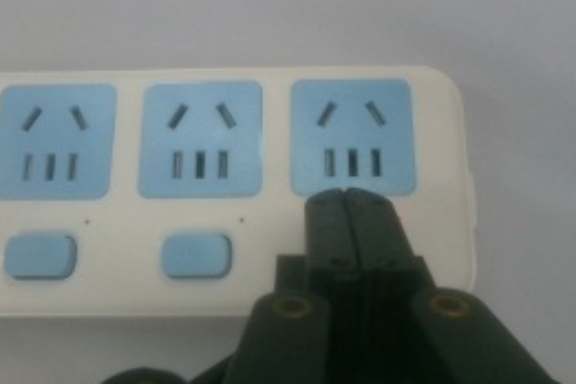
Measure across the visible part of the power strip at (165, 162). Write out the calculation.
Actual span ≈ 6.8 cm
Edges: (164, 72), (167, 315)
Span in the image = sqrt((167 - 164)^2 + (315 - 72)^2) = 243 px
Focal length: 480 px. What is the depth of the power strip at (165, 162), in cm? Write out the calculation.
Distance from the camera = focal length * actual span / span in the image = 480 * 6.8 / 243 = 13.4 cm
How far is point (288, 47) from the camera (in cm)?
17.0
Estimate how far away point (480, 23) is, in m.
0.172
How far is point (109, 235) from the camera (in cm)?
12.7
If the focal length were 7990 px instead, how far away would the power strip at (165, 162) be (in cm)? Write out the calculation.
Distance from the camera = focal length * actual span / span in the image = 7990 * 6.8 / 243 = 223.6 cm
